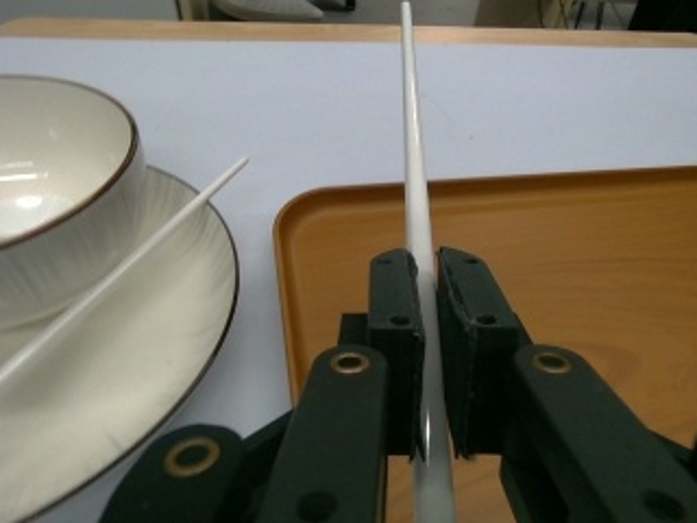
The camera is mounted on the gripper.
**How far does the surface at 238,393 sit from the surface at 9,397 (centimeters)? No need to be exact.**
8

**How far does the surface at 619,369 sit from the surface at 14,500 (centimeters)? No need to be exact.**
23

**How far does the surface at 44,458 sit from the surface at 129,312 (centimeters)? No need to be exact.**
6

**Could you estimate how far the surface at 619,369 is from the camera (centimeters)? No need to be exact.**
21

**Is the surface at 238,393 nearer the camera than the surface at 397,495 is? Return a boolean.**
false

**Is the distance from the camera to the surface at 14,500 smaller than the distance from the camera to the surface at 129,312? Return a boolean.**
true

**Camera distance of the surface at 44,458 (centimeters)? No need to be exact.**
16

**What's the distance to the surface at 9,397 from the camera position (centimeters)? No need to be exact.**
18

